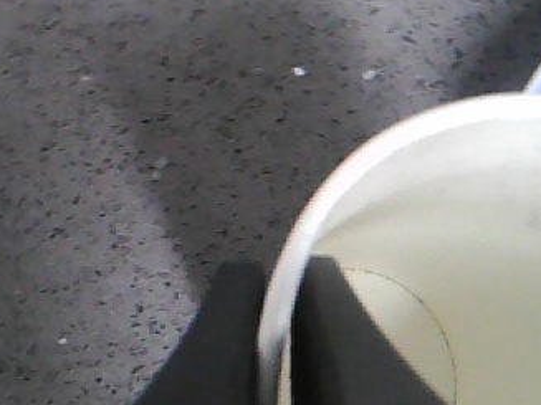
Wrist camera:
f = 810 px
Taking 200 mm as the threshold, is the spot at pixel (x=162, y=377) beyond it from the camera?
no
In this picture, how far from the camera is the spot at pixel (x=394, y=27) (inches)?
10.4 in
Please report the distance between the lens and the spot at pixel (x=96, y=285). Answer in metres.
0.245 m
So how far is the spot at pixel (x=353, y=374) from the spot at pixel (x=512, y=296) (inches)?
3.0 in
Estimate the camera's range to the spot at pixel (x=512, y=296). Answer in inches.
6.1 in
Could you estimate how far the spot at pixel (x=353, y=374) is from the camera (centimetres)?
8.7 cm
